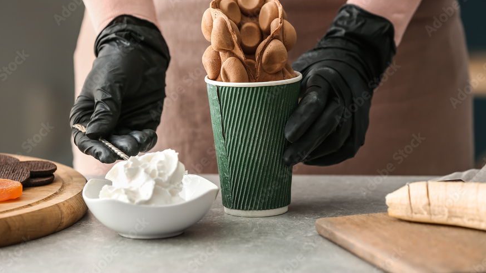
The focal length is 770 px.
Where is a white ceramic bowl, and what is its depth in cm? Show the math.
Position in the image: (152, 214)
Endpoints: (93, 213), (211, 205)
Span in the image = sqrt((211 - 93)**2 + (213 - 205)**2) = 118 px
Physical span ~ 10.8 cm
Depth = focal length * physical span / span in the image = 770 * 10.8 / 118 = 70.5 cm
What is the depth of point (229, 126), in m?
0.754
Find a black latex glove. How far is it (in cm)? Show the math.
Position in the image: (338, 88)
Endpoints: (308, 164), (368, 12)
Span in the image = sqrt((368 - 308)**2 + (164 - 12)**2) = 163 px
Physical span ~ 18.1 cm
Depth = focal length * physical span / span in the image = 770 * 18.1 / 163 = 85.5 cm
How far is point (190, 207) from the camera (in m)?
0.702
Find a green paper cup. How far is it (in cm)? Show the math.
Position in the image: (252, 143)
Endpoints: (250, 83), (255, 216)
Span in the image = sqrt((255 - 250)**2 + (216 - 83)**2) = 133 px
Physical span ~ 13.0 cm
Depth = focal length * physical span / span in the image = 770 * 13.0 / 133 = 75.3 cm
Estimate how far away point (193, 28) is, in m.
1.072
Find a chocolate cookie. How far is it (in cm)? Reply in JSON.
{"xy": [4, 172], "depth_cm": 81.4}
